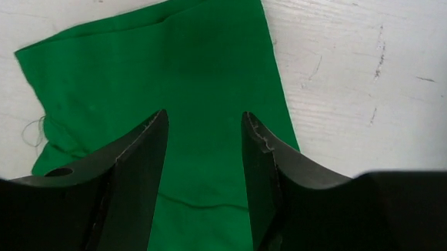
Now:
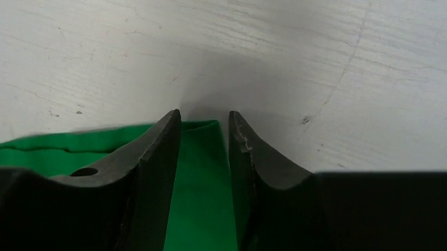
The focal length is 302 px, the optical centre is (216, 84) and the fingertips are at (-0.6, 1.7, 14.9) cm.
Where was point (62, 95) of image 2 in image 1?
out of view
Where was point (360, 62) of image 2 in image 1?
out of view
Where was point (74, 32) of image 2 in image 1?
out of view
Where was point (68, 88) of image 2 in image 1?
out of view
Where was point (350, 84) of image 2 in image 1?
out of view
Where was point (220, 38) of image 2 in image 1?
out of view
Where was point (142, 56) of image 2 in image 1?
out of view
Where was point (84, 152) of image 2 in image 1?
[133, 28]
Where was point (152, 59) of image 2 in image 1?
out of view
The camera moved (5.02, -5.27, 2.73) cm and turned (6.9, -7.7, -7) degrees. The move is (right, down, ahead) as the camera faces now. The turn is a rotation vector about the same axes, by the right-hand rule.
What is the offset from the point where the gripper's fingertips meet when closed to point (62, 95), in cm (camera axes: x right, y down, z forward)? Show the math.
In image 1: out of view, so can't triangulate
Depth ≈ 16.7 cm
Right of the camera = (x - centre x) * depth / focal length = (62 - 216) * 16.7 / 302 = -8.5 cm
Down from the camera = (y - centre y) * depth / focal length = (95 - 84) * 16.7 / 302 = 0.6 cm
From the fingertips = (right, down, depth) - fingertips = (-8.5, 0.6, 16.7) - (-0.6, 1.7, 14.9) = (-7.9, -1.1, 1.8) cm
Between the fingers? no
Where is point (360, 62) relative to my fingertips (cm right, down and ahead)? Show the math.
In image 1: out of view, so can't triangulate
Depth ≈ 13.0 cm
Right of the camera = (x - centre x) * depth / focal length = (360 - 216) * 13.0 / 302 = 6.2 cm
Down from the camera = (y - centre y) * depth / focal length = (62 - 84) * 13.0 / 302 = -0.9 cm
From the fingertips = (right, down, depth) - fingertips = (6.2, -0.9, 13.0) - (-0.6, 1.7, 14.9) = (6.8, -2.6, -1.9) cm
Between the fingers? no
